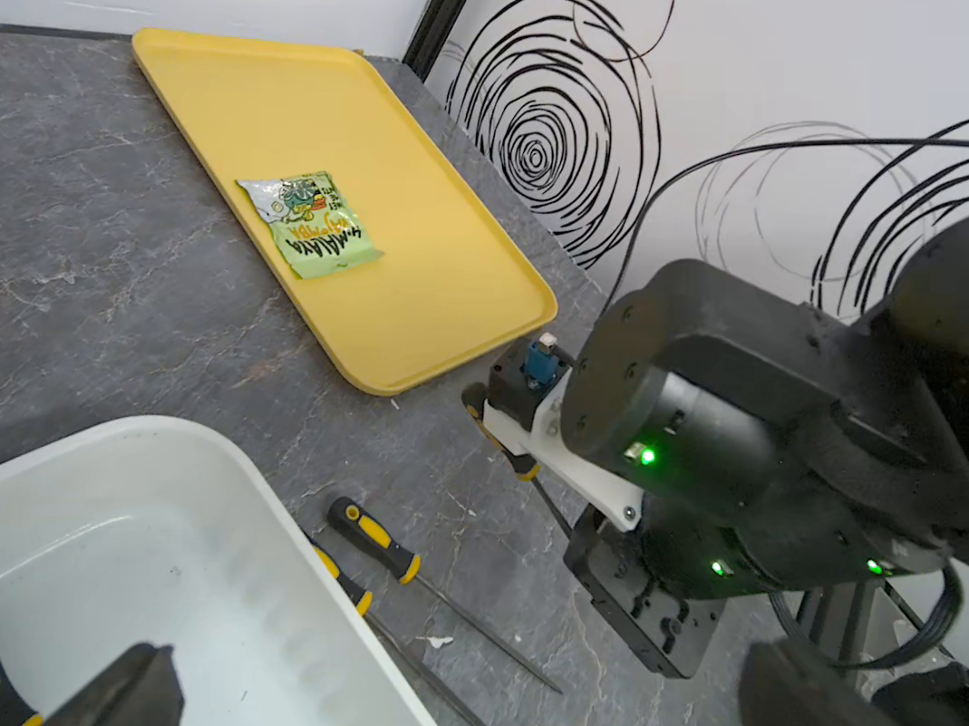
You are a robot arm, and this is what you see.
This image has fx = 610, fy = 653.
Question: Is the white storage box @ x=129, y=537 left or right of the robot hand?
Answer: left

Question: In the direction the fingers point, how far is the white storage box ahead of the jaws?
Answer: about 6 inches

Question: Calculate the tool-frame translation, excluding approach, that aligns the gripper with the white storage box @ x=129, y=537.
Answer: left by 6 inches, down by 5 inches

